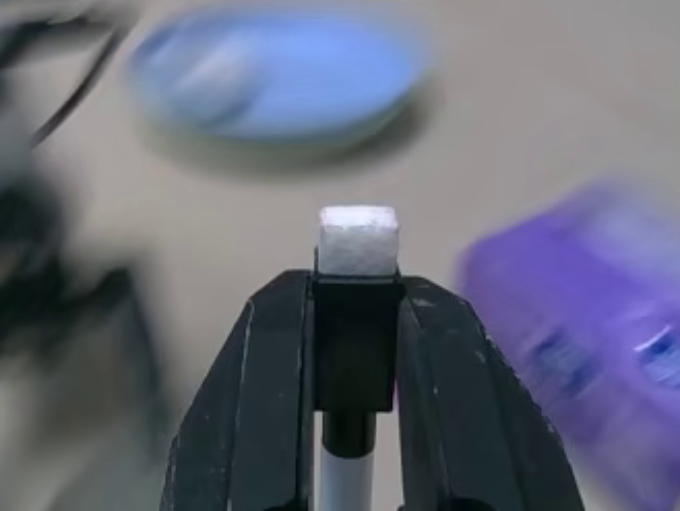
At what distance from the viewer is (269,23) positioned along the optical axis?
58.8 centimetres

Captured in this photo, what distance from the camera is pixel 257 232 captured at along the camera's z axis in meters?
0.426

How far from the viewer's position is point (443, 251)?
0.427 meters

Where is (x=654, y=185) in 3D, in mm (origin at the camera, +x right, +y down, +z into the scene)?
(181, -41, 488)

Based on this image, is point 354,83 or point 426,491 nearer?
point 426,491

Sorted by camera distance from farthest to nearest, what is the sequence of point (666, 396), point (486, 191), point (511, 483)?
point (486, 191), point (666, 396), point (511, 483)

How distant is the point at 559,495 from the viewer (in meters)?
0.084

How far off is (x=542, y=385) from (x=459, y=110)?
0.246 metres

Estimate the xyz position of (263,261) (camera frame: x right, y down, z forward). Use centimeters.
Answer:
(-3.9, 0.3, 40.9)

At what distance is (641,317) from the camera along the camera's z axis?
0.310 meters

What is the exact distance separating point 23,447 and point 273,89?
0.942ft

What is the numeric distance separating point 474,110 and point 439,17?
0.142 metres

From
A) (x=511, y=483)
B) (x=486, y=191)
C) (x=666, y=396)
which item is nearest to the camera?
(x=511, y=483)

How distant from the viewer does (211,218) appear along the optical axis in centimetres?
43.2

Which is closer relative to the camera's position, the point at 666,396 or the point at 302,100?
the point at 666,396

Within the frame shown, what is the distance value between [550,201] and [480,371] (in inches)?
15.16

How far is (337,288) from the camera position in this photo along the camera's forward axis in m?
0.119

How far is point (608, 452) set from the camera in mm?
322

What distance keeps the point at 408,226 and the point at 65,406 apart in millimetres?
202

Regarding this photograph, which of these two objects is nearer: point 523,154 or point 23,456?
point 23,456

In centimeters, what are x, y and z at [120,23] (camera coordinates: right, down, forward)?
(-16.6, -17.6, 60.0)

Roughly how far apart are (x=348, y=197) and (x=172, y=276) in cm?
11.4

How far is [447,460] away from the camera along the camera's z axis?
87mm
